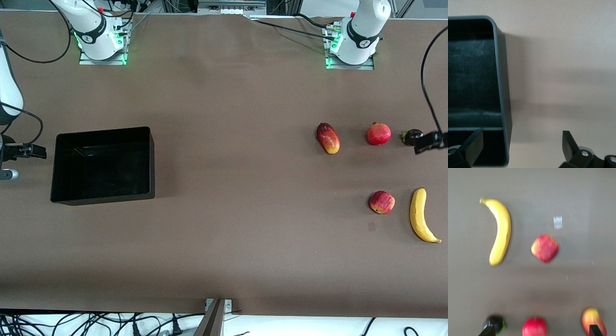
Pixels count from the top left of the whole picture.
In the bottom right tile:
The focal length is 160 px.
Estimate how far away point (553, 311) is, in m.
0.52
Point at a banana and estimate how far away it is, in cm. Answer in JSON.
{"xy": [500, 230], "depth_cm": 43.9}
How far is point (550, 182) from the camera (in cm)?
44.4
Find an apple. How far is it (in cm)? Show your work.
Pixel: (544, 248)
Edge pixels: (535, 239), (554, 256)
Size in pixels = √((554 − 535)² + (256 − 239)²) = 25 px
Actual size ≈ 7.1 cm
Depth = focal length × actual size / size in pixels = 160 × 7.1 / 25 = 45.4 cm
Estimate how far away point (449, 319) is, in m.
0.53
